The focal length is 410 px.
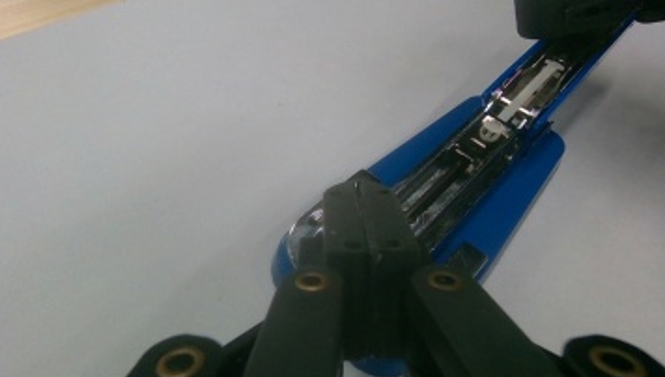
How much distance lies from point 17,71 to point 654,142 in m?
0.315

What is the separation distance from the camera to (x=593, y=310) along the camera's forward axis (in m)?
0.140

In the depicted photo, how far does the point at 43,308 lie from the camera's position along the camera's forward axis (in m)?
0.123

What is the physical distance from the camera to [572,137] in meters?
0.199

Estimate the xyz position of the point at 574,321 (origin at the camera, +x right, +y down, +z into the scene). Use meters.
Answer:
(0.080, 0.044, 0.137)

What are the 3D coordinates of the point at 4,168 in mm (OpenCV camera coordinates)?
(-132, -8, 156)

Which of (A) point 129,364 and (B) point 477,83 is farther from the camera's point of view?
(B) point 477,83

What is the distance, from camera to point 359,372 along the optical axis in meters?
0.120

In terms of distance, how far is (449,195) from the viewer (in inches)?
5.27

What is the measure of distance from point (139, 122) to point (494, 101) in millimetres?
152

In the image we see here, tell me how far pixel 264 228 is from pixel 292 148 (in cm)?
4.4

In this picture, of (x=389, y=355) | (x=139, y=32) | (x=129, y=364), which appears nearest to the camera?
(x=389, y=355)

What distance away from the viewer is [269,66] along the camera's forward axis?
0.709 feet

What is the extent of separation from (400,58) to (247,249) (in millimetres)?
146

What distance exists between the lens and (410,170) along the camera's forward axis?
0.455ft

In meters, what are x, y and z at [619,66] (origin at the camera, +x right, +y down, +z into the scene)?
(0.168, -0.072, 0.244)

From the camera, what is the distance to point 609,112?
0.213 metres

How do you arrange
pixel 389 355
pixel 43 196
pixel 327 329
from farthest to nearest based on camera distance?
pixel 43 196 → pixel 389 355 → pixel 327 329

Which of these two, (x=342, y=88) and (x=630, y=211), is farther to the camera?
(x=342, y=88)

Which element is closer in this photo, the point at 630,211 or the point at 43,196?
the point at 43,196

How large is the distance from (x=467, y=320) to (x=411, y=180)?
7.5 centimetres

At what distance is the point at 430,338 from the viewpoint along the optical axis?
6.6 cm

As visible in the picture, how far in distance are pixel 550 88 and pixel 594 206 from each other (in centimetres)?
5.2
